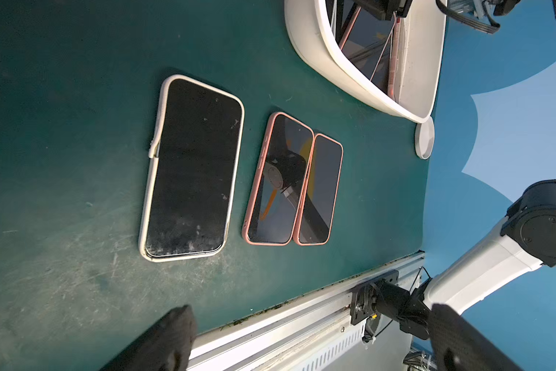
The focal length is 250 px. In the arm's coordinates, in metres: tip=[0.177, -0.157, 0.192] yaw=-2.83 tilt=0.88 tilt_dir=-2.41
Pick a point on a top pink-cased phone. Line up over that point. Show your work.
Top pink-cased phone: at (279, 114)
Spot straight below the gripper: (163, 208)
Offset right in the image ≈ 0.128 m
Offset up in the image ≈ 0.078 m
Image right, in the arm's axes = (cos(yaw), sin(yaw)) = (cos(-2.83), sin(-2.83)) = (-0.952, -0.307)
Image up, in the arm's axes = (-sin(yaw), cos(yaw)) = (0.307, -0.952)
Move = offset right × image right + offset up × image up = 0.128 × (-0.952, -0.307) + 0.078 × (0.307, -0.952) = (-0.098, -0.114) m
New position = tip + move = (0.177, -0.157) + (-0.098, -0.114) = (0.079, -0.271) m
Length of the move = √((-0.098)² + (-0.114)²) = 0.150 m
Lined up to begin with (within 0.02 m)? 0.150 ≥ 0.02, so no
